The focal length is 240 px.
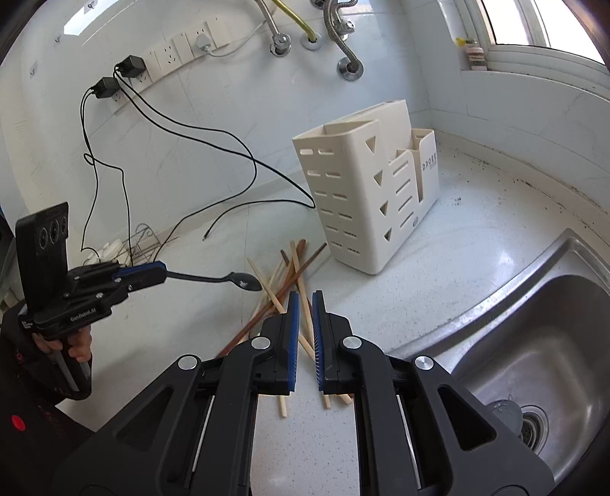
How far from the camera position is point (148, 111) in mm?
411

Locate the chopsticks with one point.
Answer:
(284, 290)

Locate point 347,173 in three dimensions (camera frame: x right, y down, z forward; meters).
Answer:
(0.039, -0.059, 0.199)

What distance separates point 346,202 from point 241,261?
0.234 metres

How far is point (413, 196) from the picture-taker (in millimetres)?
275

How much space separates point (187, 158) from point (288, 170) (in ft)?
0.842

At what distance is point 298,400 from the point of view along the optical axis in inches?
7.03

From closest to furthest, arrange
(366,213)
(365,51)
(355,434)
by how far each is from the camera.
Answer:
(355,434)
(366,213)
(365,51)

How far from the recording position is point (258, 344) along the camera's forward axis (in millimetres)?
78

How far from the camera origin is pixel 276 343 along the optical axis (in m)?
0.081

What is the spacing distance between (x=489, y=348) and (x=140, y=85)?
793 millimetres

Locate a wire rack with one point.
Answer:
(141, 240)

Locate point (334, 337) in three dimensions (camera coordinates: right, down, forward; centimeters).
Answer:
(1.2, 3.7, 8.4)

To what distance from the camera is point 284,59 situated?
1.359ft

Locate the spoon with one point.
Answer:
[244, 283]

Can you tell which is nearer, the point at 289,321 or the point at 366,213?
the point at 289,321

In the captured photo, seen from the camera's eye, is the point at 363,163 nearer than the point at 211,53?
Yes

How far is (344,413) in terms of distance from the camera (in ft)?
0.513

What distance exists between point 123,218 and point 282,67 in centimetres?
59.5

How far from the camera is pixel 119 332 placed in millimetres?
333

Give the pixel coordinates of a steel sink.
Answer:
(534, 343)
